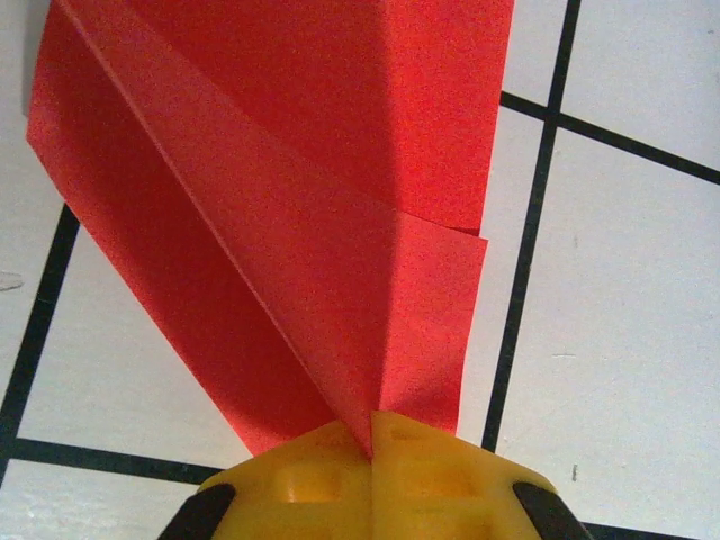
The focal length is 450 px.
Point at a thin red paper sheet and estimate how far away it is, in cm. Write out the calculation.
Location: (313, 304)
Edge pixels: (85, 225), (471, 229)
Span in the image = √((471 - 85)² + (229 - 225)²) = 386 px
Real span ≈ 8.3 cm
Depth = focal length × real span / span in the image = 450 × 8.3 / 386 = 9.7 cm
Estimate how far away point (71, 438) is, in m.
0.086
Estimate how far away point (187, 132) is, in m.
0.092
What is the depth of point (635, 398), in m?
0.115
